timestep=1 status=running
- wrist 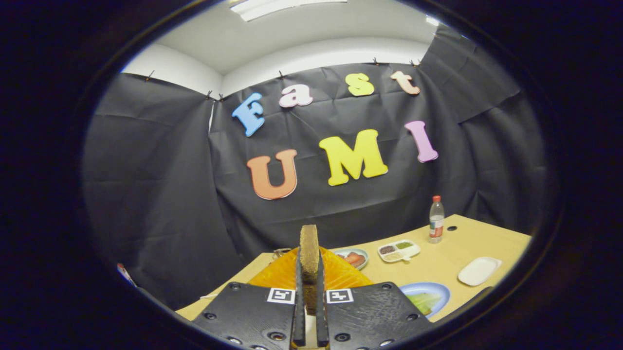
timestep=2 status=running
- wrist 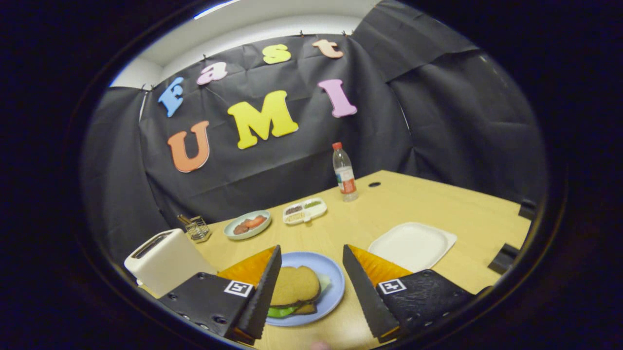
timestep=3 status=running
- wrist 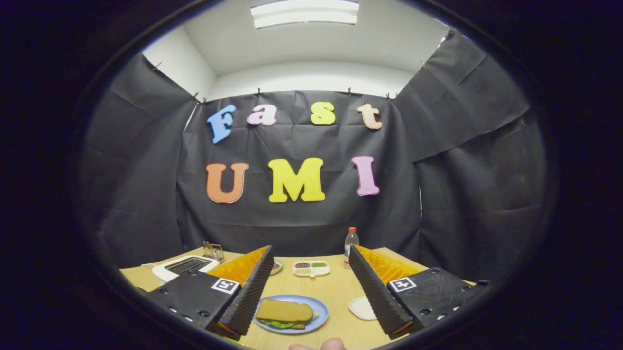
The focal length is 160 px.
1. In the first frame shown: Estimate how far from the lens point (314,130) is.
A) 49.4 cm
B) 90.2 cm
B
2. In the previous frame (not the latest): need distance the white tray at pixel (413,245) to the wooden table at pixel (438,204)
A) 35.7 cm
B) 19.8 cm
B
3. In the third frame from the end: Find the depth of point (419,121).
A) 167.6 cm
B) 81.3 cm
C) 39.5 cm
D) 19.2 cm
B
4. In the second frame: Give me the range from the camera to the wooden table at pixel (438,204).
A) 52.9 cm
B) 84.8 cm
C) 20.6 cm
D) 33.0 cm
D
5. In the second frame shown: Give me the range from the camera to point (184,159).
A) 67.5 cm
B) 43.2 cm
A
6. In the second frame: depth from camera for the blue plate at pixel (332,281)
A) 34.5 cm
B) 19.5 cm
B
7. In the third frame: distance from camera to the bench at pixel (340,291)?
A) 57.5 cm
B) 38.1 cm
B
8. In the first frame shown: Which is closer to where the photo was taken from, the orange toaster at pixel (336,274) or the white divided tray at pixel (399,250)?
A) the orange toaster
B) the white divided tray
A
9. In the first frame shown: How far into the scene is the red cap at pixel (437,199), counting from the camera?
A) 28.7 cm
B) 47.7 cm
B
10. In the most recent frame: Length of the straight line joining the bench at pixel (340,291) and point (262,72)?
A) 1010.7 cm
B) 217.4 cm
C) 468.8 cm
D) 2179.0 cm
B
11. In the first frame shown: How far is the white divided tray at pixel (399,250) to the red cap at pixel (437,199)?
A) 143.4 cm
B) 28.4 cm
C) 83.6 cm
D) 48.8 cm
B
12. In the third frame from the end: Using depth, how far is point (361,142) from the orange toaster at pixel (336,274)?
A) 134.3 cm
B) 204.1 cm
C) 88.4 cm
C
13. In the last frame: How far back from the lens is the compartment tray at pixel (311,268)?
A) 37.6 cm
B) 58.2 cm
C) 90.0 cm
B
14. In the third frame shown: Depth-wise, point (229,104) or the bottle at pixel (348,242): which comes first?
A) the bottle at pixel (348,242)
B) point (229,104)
A
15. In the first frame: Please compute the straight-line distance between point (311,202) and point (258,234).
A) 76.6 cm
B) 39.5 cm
B
